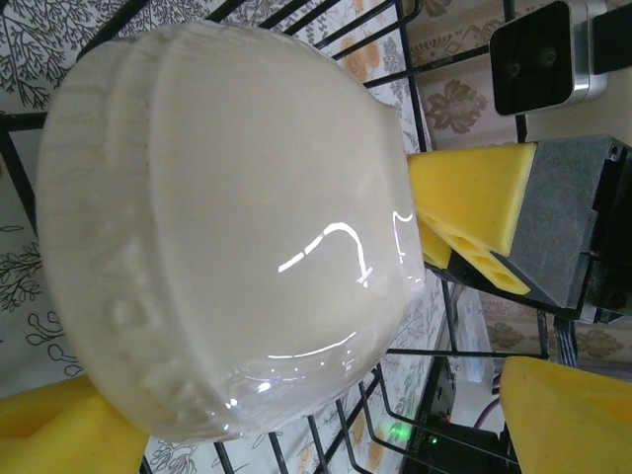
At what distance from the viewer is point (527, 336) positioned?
636 mm

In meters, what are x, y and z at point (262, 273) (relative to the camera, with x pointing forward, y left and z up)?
(0.071, 0.011, -0.007)

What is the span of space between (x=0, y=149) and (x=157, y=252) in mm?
88

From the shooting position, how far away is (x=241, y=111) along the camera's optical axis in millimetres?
69

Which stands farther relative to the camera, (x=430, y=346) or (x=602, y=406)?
(x=430, y=346)

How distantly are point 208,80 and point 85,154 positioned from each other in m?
0.024

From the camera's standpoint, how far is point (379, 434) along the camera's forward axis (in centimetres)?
30.8

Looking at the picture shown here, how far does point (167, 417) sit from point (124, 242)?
33 millimetres

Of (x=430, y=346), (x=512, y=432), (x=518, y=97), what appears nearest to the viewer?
(x=512, y=432)

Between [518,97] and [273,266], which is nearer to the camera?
[273,266]

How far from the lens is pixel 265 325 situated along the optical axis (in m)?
0.072

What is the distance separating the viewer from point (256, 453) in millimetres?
192

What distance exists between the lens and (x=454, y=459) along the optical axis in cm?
34.0

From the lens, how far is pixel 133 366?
6.5cm

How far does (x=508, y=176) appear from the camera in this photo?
11.1 centimetres

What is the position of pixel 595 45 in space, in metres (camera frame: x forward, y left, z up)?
(0.152, -0.111, 0.077)

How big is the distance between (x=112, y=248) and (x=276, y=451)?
0.593ft

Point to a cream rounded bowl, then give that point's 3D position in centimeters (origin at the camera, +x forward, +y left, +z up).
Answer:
(247,217), at (6.9, 1.3, 0.4)
